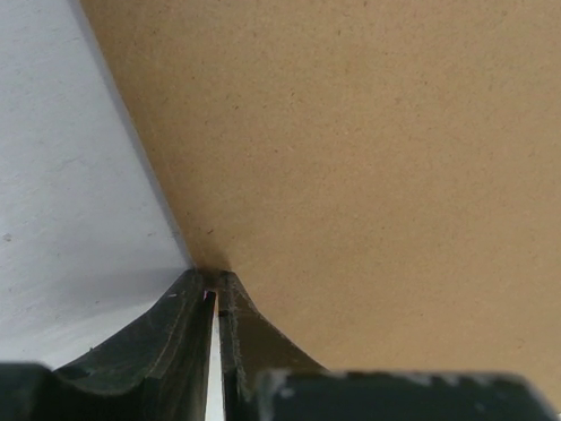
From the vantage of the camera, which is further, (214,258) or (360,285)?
(360,285)

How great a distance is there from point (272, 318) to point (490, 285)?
0.088 meters

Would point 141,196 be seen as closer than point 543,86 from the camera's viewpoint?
Yes

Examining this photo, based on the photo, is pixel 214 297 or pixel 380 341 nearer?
pixel 214 297

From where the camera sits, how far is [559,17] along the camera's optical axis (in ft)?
0.456

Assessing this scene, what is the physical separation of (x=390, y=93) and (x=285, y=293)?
0.230ft

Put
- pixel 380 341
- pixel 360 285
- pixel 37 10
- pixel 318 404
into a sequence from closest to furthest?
pixel 318 404, pixel 37 10, pixel 360 285, pixel 380 341

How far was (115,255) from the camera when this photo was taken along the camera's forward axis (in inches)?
5.09

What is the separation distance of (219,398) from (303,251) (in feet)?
0.242

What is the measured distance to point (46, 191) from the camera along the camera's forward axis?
11.1cm

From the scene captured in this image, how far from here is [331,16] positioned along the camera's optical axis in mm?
115

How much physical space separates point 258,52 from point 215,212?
0.044m

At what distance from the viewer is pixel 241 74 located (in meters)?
0.115

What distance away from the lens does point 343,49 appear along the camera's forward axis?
0.121 metres

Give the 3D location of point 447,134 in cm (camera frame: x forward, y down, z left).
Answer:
(14.7, -2.2, -4.7)

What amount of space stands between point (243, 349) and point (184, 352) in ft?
0.058

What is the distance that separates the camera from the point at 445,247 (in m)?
0.174

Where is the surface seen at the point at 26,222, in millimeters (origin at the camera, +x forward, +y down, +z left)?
(113, 3, 62)

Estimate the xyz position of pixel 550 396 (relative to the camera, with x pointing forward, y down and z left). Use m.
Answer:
(0.262, 0.096, -0.138)

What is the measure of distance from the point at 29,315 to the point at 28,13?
79 millimetres

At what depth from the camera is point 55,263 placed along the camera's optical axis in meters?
0.122

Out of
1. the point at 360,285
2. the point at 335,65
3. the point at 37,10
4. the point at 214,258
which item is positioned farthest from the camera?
the point at 360,285

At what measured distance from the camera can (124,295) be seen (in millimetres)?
138
